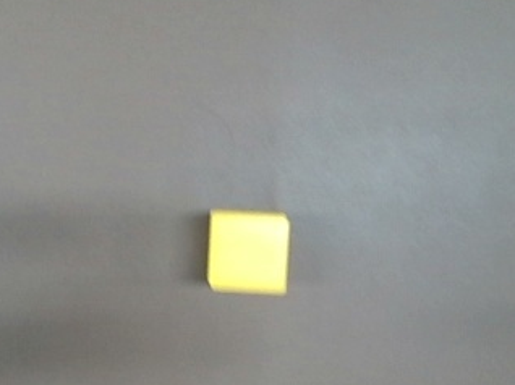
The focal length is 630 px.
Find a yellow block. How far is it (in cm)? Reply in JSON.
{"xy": [246, 262], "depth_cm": 40.3}
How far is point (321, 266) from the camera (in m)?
0.452
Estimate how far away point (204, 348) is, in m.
0.458
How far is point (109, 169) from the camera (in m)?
0.453
